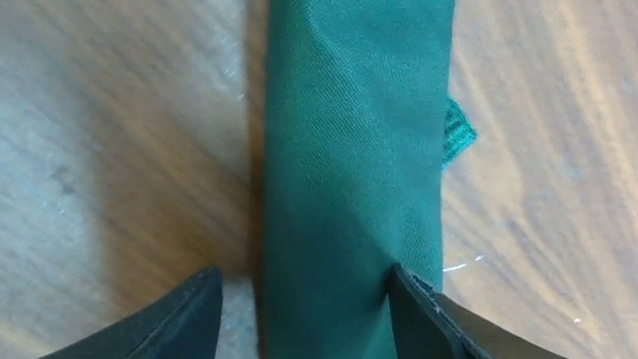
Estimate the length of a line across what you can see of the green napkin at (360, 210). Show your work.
Real size ≈ 5.6 cm
Edge pixels: (266, 209), (440, 211)
Size in pixels = √((440 − 266)² + (211 − 209)²) = 174 px
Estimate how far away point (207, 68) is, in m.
0.13
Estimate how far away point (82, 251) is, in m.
0.14
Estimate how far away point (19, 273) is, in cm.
13.6
